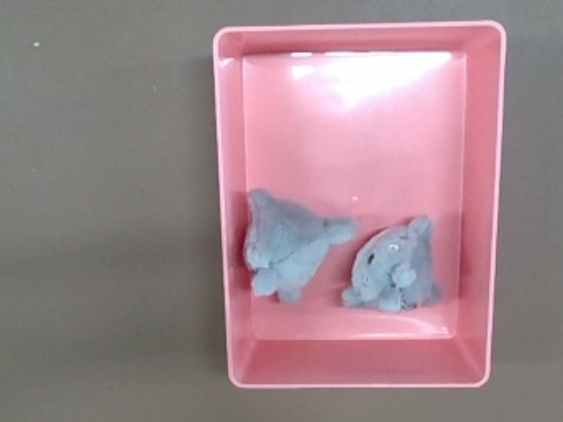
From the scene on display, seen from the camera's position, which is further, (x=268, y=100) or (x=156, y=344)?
(x=156, y=344)

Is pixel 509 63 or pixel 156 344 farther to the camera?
pixel 156 344

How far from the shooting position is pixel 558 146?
62.4 centimetres

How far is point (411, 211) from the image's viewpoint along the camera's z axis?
25.65 inches

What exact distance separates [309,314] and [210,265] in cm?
11.8

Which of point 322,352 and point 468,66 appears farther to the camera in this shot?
point 322,352

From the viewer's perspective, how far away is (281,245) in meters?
0.586

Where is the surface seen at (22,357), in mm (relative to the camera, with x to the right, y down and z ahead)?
(-292, 165, 713)

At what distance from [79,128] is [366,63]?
0.297 metres

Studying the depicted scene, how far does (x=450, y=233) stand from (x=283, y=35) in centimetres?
26.2

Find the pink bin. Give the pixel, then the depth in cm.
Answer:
[357, 123], 64.0 cm

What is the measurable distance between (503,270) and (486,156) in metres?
0.147

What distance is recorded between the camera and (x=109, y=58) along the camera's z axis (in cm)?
64.7

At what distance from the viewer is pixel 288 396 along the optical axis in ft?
2.278

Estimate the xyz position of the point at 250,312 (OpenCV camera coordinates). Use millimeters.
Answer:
(-33, 108, 669)

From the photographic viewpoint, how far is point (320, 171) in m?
0.652

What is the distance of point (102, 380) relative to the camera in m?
0.709

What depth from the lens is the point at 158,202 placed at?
2.194 feet
